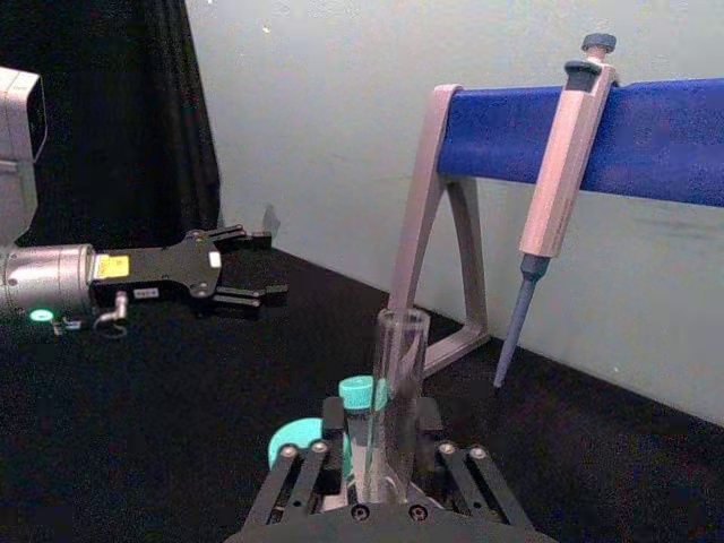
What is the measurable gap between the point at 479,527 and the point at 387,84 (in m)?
0.545

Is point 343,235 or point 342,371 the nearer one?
point 342,371

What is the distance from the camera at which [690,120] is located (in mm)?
247

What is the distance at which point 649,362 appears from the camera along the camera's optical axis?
40.5cm

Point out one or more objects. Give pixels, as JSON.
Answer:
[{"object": "glass", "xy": [398, 372]}]

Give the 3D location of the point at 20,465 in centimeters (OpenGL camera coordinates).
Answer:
(-25.8, -14.8, -33.7)

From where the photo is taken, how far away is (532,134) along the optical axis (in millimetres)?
316

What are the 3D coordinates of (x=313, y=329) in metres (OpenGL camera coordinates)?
(-0.055, -0.071, -0.544)

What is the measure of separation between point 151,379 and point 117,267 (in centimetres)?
14.7

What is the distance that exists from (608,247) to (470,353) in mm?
175

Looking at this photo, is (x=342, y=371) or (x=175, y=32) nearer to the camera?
(x=342, y=371)

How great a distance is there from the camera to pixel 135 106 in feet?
2.958

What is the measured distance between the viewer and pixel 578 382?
43.1cm

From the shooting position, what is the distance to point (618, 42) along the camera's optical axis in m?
0.361

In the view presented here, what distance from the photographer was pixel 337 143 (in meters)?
0.658

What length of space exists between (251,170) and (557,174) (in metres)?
0.698

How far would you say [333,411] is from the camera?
0.150 metres

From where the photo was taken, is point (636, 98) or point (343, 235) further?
point (343, 235)
